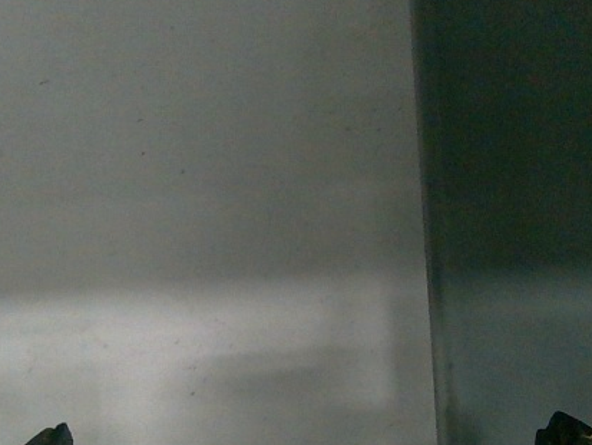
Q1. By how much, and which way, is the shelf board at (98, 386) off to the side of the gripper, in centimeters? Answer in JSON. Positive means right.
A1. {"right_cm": -4.0}

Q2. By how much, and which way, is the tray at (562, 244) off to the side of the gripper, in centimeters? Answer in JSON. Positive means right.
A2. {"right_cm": 5.5}

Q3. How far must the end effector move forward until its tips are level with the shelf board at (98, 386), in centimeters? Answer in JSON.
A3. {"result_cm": 2.0}

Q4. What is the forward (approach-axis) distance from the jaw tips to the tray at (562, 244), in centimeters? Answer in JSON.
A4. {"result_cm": 3.4}

